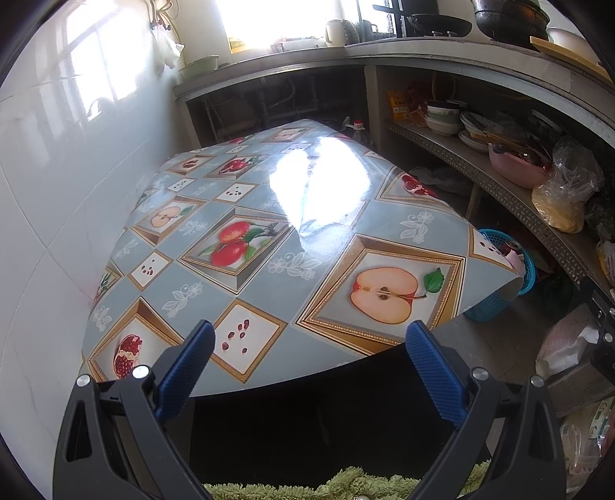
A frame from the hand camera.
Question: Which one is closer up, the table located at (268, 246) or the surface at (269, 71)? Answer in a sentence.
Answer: The nearer one is the table located at (268, 246).

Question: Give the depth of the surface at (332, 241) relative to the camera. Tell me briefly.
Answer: Roughly 10.9 inches from the viewpoint.

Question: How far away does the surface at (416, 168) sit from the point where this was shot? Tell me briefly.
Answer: Roughly 48.1 inches.

